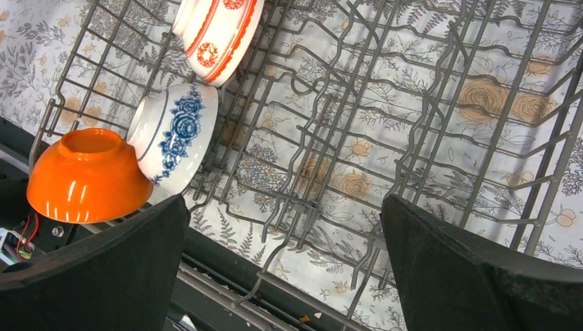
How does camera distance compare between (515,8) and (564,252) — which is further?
(515,8)

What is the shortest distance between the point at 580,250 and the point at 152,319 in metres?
0.330

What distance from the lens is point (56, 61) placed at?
50.3 centimetres

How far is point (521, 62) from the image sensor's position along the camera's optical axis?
0.312 meters

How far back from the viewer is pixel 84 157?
0.321 m

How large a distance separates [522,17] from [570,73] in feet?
0.326

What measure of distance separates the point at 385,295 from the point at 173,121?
0.248 m

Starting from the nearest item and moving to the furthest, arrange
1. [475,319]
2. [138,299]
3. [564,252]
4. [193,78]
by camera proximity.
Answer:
[475,319], [138,299], [564,252], [193,78]

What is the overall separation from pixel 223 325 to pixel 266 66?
283 mm

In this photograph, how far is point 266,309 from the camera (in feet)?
1.188

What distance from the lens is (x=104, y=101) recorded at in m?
0.463

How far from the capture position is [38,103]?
50.0cm

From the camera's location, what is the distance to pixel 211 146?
0.402 metres

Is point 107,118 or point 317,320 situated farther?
point 107,118

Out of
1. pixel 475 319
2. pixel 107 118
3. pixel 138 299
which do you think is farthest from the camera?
pixel 107 118

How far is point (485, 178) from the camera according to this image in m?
0.315

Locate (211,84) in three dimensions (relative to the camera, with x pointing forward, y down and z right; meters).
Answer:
(0.353, -0.082, -0.080)

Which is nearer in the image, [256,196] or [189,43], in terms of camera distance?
[189,43]

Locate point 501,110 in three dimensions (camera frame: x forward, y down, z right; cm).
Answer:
(32.0, -5.0, 18.9)

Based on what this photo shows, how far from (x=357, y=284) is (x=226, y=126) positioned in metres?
0.213

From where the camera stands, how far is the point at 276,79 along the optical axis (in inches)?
15.42

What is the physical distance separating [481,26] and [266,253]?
301 millimetres

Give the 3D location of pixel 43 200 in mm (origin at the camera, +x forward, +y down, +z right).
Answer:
(319, 32, -227)
